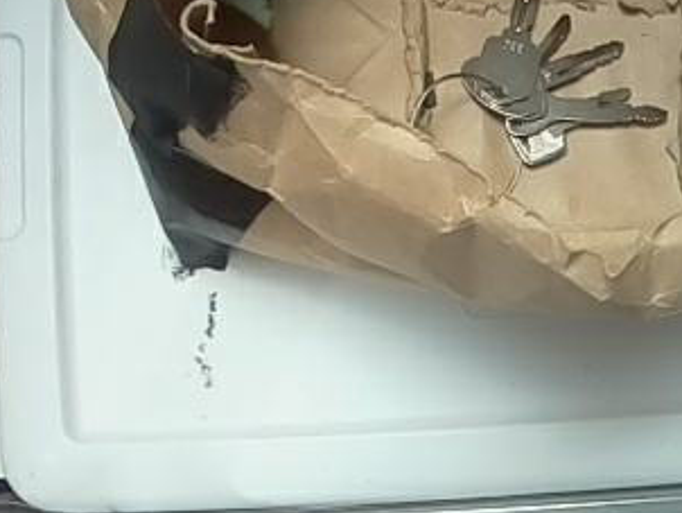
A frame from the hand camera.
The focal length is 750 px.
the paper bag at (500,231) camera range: 0.158 metres
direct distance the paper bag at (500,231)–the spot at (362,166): 0.033 metres
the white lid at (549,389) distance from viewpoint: 0.267 metres
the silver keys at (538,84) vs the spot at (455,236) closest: the spot at (455,236)
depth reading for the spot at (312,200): 0.174 metres
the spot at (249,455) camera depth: 0.280 metres
